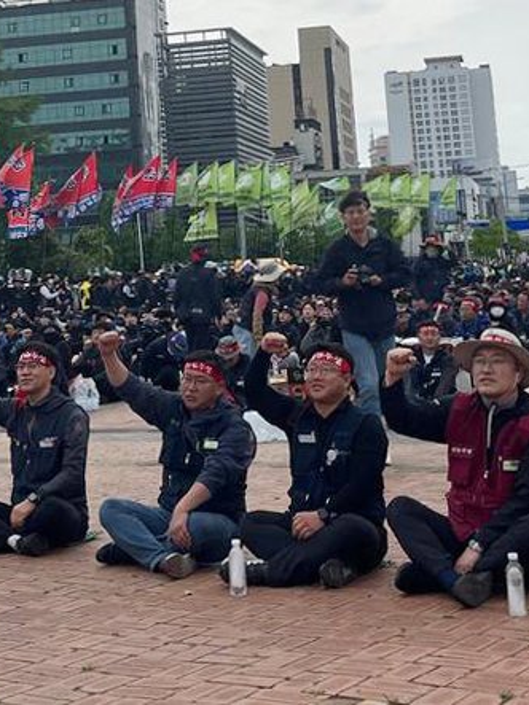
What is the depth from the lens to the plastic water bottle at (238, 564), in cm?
636.7
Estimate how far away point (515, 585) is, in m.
5.535
